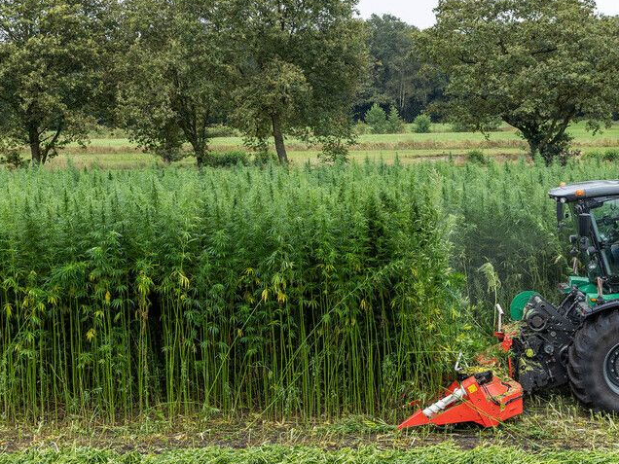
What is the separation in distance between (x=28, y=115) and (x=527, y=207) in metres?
21.7

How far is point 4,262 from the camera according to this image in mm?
7545

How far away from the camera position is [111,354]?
7.68 meters

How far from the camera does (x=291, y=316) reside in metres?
7.58

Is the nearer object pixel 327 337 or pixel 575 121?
pixel 327 337

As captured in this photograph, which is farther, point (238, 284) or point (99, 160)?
point (99, 160)

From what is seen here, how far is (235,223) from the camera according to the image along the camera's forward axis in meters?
7.50

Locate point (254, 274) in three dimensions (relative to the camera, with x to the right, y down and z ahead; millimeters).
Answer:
(-491, 384, 7457)

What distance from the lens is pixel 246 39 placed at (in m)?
28.9

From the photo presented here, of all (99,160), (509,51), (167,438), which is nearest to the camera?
(167,438)

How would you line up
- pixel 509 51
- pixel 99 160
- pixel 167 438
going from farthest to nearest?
pixel 99 160 > pixel 509 51 > pixel 167 438

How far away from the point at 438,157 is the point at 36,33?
748 inches

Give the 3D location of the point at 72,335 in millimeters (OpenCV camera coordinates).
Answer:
(-2183, 952, 7747)

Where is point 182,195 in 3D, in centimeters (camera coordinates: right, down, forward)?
(-126, -37, 828)

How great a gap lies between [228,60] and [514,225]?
20403 mm

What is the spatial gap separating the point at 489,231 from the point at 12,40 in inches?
868

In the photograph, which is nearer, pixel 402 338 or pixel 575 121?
pixel 402 338

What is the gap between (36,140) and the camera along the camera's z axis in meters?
29.4

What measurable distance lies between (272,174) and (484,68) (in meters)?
17.1

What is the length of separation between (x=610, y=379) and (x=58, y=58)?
2459 centimetres

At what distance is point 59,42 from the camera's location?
2777 centimetres

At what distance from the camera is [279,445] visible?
6726 mm

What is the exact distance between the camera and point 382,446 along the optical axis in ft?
22.6
